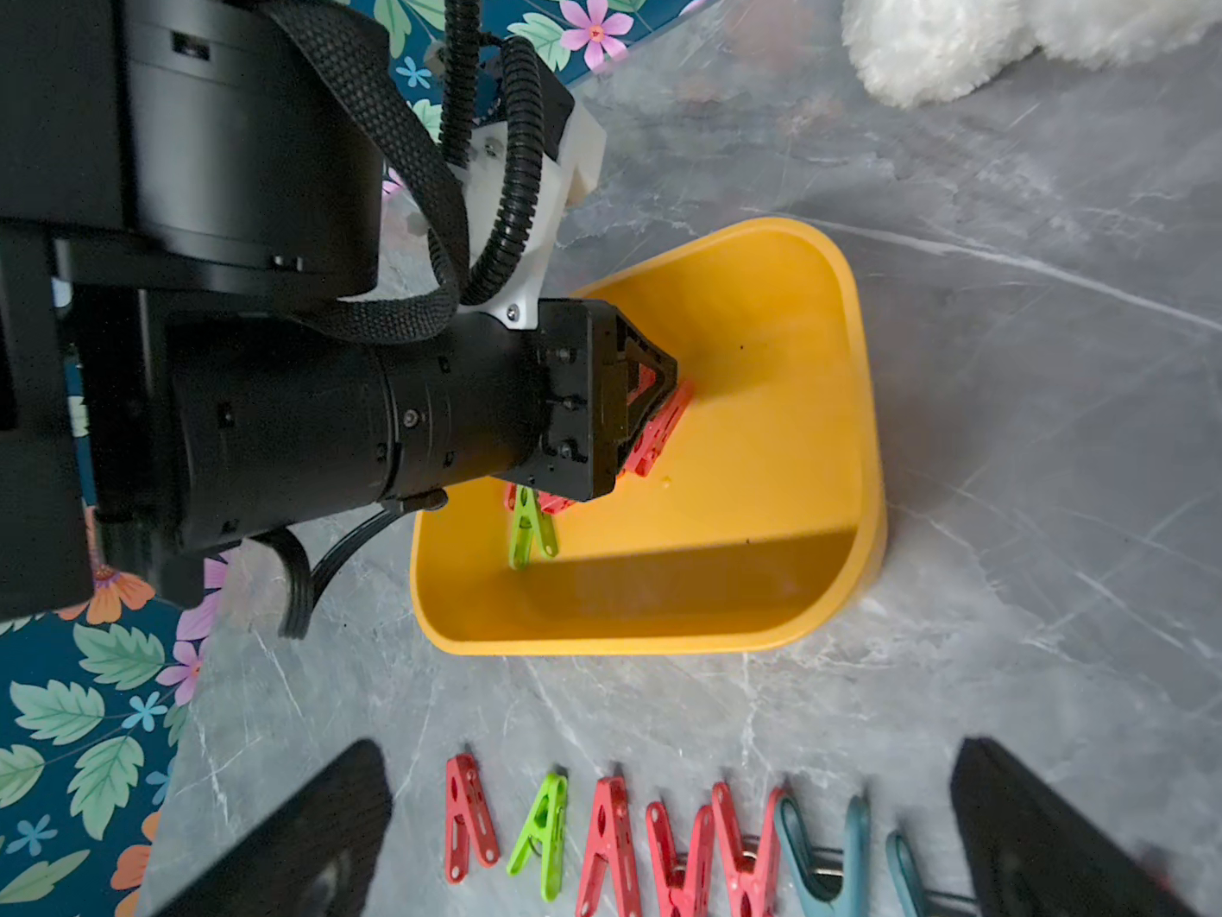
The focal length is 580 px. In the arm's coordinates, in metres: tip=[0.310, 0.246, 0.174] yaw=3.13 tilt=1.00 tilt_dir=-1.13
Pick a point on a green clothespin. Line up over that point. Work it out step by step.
Green clothespin: at (541, 832)
Where the gripper would land: (900, 733)
Error right in the picture: about -0.173 m
Error up in the picture: about -0.048 m
Picture right, in the arm's axes = (cos(yaw), sin(yaw)) = (cos(3.13), sin(3.13)) = (-1.000, 0.012)
Picture up, in the arm's axes = (-sin(yaw), cos(yaw)) = (-0.012, -1.000)
Move = error right * picture right + error up * picture up = -0.173 * (-1.000, 0.012) + (-0.048) * (-0.012, -1.000) = (0.174, 0.046) m
New position = tip + move = (0.310, 0.246) + (0.174, 0.046) = (0.484, 0.292) m
Length of the move = sqrt(0.174^2 + 0.046^2) = 0.180 m
Lined up before moving (within 0.02 m)? 0.180 >= 0.02, so no
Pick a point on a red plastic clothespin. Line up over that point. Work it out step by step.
Red plastic clothespin: at (748, 872)
Where the gripper would land: (900, 733)
Error right in the picture: about -0.061 m
Error up in the picture: about -0.049 m
Picture right, in the arm's axes = (cos(yaw), sin(yaw)) = (cos(3.13), sin(3.13)) = (-1.000, 0.012)
Picture up, in the arm's axes = (-sin(yaw), cos(yaw)) = (-0.012, -1.000)
Move = error right * picture right + error up * picture up = -0.061 * (-1.000, 0.012) + (-0.049) * (-0.012, -1.000) = (0.062, 0.048) m
New position = tip + move = (0.310, 0.246) + (0.062, 0.048) = (0.372, 0.294) m
Length of the move = sqrt(0.062^2 + 0.048^2) = 0.078 m
Lined up before moving (within 0.02 m)? 0.078 >= 0.02, so no
